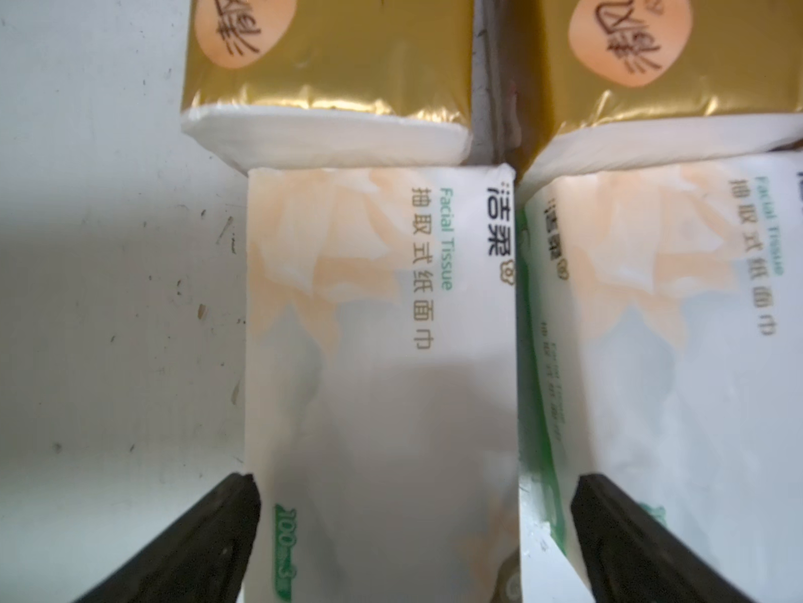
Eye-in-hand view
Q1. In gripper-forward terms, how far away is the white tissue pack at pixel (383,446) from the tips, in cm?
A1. 0.9

